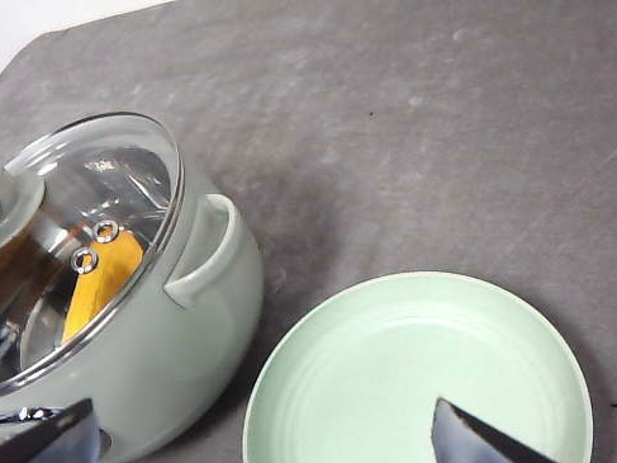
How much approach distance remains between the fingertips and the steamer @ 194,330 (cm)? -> 21.4 cm
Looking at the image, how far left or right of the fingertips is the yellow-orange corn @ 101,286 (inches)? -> Left by 4.7 in
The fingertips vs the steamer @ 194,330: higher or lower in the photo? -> Lower
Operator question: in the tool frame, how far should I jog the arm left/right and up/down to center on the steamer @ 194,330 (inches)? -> Left by 1.8 in, then down by 2.9 in
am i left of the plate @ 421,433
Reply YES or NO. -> YES
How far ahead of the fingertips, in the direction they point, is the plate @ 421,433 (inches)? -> 6.9 in
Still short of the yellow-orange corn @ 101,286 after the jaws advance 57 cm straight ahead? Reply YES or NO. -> NO
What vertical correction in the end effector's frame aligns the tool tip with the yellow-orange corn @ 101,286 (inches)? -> Down by 2.7 in
